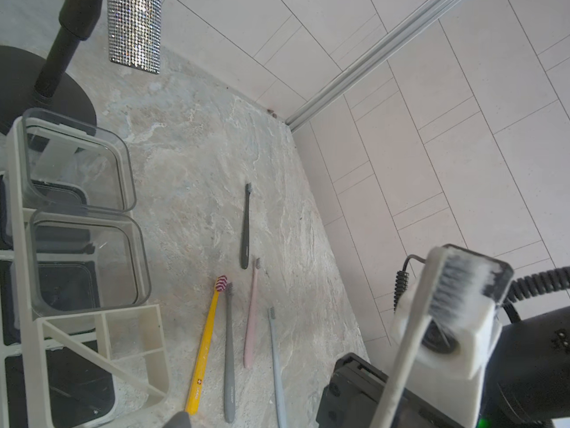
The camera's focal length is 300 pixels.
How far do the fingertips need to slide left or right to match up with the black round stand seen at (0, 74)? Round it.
left by 29 cm
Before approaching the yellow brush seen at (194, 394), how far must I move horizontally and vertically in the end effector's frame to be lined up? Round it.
left by 12 cm, down by 21 cm
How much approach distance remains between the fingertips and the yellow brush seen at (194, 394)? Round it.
18 cm
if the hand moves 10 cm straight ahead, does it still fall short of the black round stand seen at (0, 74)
yes
